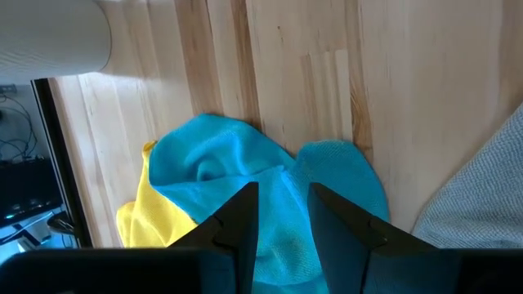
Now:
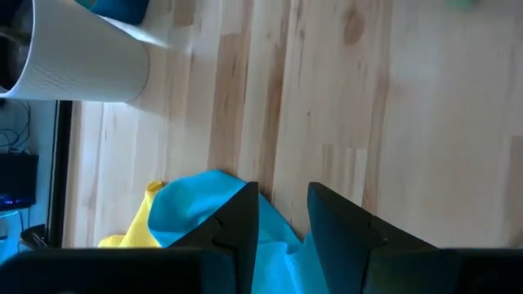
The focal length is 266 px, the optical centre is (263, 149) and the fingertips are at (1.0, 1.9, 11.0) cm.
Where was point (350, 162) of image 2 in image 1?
[330, 67]
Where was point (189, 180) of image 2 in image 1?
[179, 132]
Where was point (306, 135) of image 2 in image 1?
[281, 51]
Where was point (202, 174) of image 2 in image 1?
[190, 122]
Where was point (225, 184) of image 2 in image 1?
[214, 125]
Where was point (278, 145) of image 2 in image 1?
[255, 72]
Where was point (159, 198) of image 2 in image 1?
[154, 154]
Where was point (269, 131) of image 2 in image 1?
[243, 57]
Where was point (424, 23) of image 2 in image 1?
out of view
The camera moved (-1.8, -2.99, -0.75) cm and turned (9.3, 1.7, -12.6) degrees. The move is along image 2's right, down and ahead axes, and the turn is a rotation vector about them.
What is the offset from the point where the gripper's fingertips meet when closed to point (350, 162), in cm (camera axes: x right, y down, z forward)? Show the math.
Match in image 1: (330, 67)
Lens distortion: small
Corrected for the turn = (330, 67) rotated by (-9.3, -1.7, 12.6) degrees = (331, 127)
Shift in y = 127 − 162 = -35 px
Pixels from centre = 127 − 149 = -22 px
Depth = (focal length × move down − pixels from centre × move ahead) / shift = (266 × (-2.99) − (-22) × (-0.75)) / (-35) = (-795.34 − 16.5) / (-35) = -811.84 / (-35) = 23.2 cm
Right of the camera = (x − centre x) × depth / focal length = (350 − 263) × 23.2 / 266 = 7.6 cm
Down from the camera = (y − centre y) × depth / focal length = (162 − 149) × 23.2 / 266 = 1.1 cm
From the fingertips = (right, down, depth) − fingertips = (7.6, 1.1, 23.2) − (1.0, 1.9, 11.0) = (6.6, -0.8, 12.2) cm
Between the fingers? no
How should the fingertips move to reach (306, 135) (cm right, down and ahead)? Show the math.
Match in image 1: (281, 51)
Lens distortion: small
Corrected for the turn = (281, 51) rotated by (-9.3, -1.7, 12.6) degrees = (288, 103)
Shift in y = 103 − 135 = -32 px
Pixels from centre = 103 − 149 = -46 px
Depth = (focal length × move down − pixels from centre × move ahead) / shift = (266 × (-2.99) − (-46) × (-0.75)) / (-32) = (-795.34 − 34.5) / (-32) = -829.84 / (-32) = 25.9 cm
Right of the camera = (x − centre x) × depth / focal length = (306 − 263) × 25.9 / 266 = 4.2 cm
Down from the camera = (y − centre y) × depth / focal length = (135 − 149) × 25.9 / 266 = -1.4 cm
From the fingertips = (right, down, depth) − fingertips = (4.2, -1.4, 25.9) − (1.0, 1.9, 11.0) = (3.2, -3.3, 14.9) cm
Between the fingers? no
